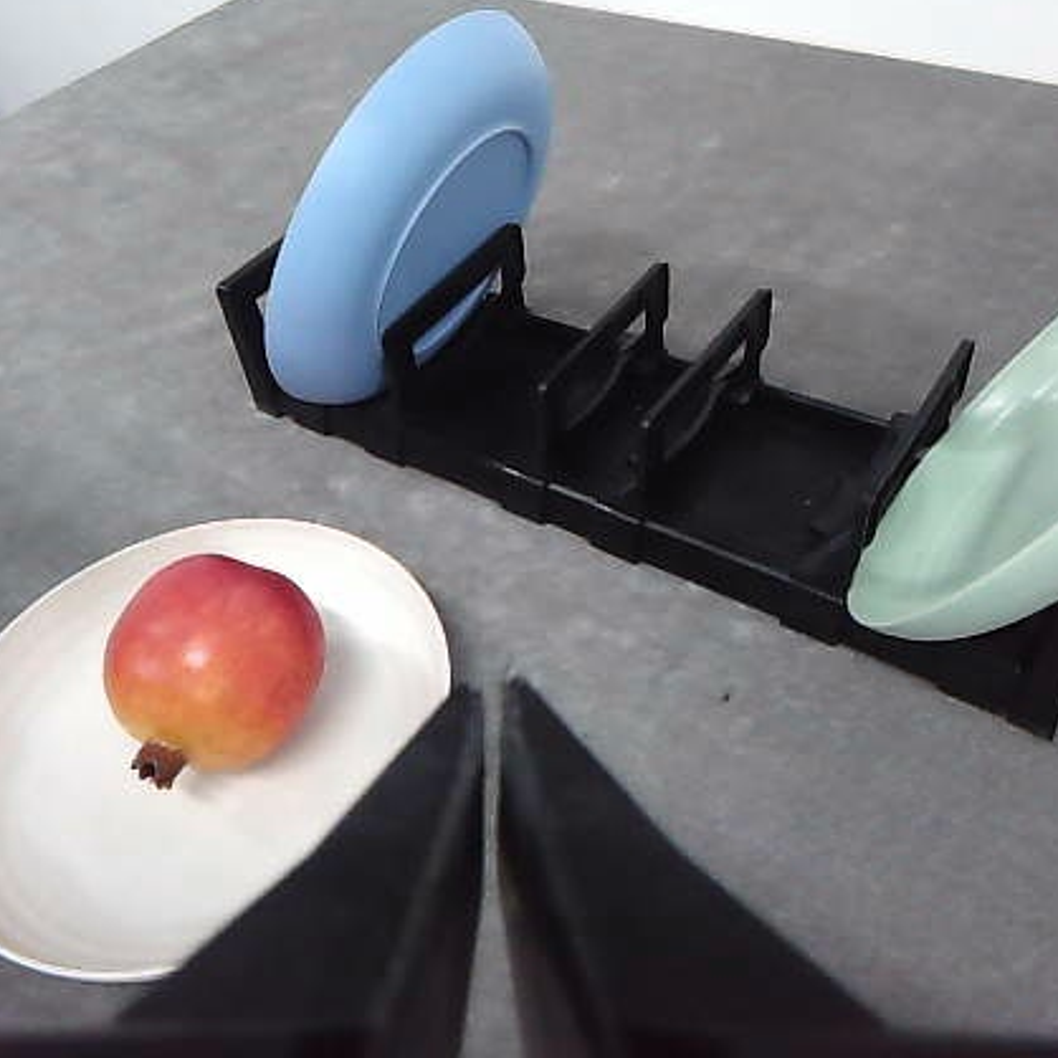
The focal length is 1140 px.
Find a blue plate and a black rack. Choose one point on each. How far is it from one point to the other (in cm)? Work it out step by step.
Blue plate: at (434, 160), depth ≈ 46.8 cm
Black rack: at (722, 477), depth ≈ 51.7 cm
Offset across the image ≈ 18.3 cm
Depth offset = 51.7 - 46.8 = 4.9 cm
Total distance = sqrt(offset across the image^2 + depth offset^2) = sqrt(18.3^2 + 4.9^2) = 18.9 cm
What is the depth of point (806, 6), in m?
0.822
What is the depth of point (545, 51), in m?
0.889
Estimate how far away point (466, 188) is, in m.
0.506
